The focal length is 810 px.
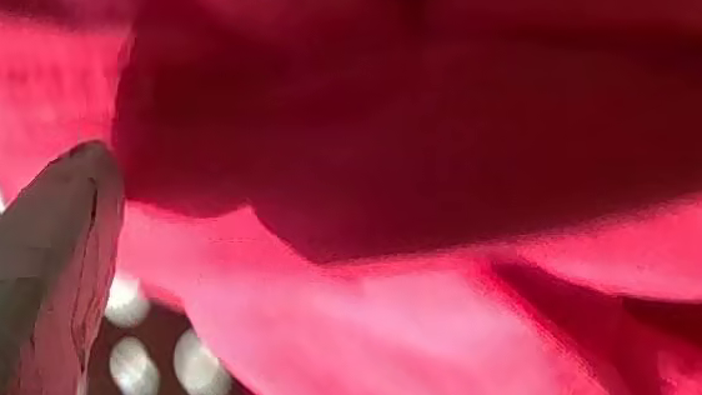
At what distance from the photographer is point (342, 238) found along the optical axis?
129 mm

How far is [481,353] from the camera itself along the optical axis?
0.587ft

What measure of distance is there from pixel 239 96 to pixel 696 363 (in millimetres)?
131

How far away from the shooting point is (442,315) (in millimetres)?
180

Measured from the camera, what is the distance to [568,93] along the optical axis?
0.123 meters

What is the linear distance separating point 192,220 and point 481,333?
74 mm

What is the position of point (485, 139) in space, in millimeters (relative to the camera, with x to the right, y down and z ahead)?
(20, -9, 123)

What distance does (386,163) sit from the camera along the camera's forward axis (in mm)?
128

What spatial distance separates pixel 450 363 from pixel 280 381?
1.80 inches

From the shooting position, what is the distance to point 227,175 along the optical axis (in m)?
0.134

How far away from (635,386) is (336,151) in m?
0.104

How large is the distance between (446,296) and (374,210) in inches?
2.16

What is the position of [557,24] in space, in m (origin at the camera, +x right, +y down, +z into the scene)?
(0.033, -0.027, 0.130)

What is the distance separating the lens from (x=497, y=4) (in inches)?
5.19

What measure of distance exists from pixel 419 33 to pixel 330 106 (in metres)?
0.019

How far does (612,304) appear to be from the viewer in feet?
0.629

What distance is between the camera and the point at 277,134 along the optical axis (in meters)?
0.132

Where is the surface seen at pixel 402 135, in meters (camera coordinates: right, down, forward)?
(0.008, -0.010, 0.128)
